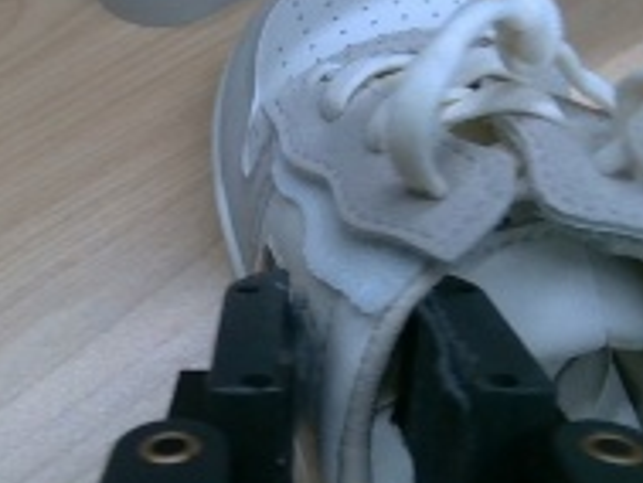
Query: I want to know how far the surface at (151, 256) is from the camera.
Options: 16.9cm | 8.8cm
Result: 16.9cm
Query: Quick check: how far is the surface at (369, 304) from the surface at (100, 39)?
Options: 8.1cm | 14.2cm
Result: 14.2cm
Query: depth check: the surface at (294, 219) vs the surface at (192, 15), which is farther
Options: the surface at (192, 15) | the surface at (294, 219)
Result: the surface at (192, 15)
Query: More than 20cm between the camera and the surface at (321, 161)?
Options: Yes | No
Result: No
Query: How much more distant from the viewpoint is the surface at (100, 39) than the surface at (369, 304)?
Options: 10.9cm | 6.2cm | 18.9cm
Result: 10.9cm
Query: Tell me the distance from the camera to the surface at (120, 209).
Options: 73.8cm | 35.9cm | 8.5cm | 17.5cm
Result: 17.5cm
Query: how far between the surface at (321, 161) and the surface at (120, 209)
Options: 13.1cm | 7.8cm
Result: 7.8cm
